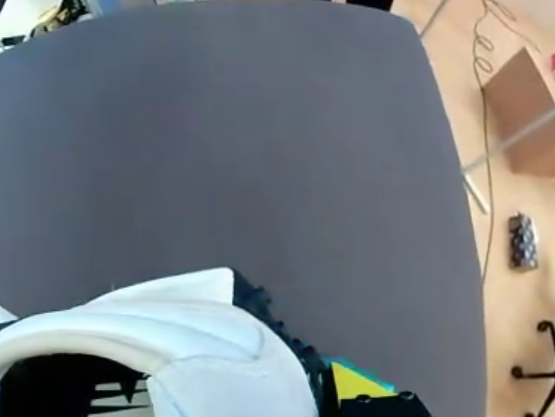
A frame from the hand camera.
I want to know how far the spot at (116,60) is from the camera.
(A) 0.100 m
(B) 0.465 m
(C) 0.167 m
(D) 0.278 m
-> (B) 0.465 m
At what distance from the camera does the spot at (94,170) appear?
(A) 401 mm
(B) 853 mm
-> (A) 401 mm
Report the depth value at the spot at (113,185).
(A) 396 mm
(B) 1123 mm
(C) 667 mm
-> (A) 396 mm
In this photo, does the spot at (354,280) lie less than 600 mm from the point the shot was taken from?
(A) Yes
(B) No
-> (A) Yes
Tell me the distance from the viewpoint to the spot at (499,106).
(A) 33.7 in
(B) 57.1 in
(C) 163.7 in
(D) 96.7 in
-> (B) 57.1 in
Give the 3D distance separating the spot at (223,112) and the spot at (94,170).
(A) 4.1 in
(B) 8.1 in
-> (B) 8.1 in
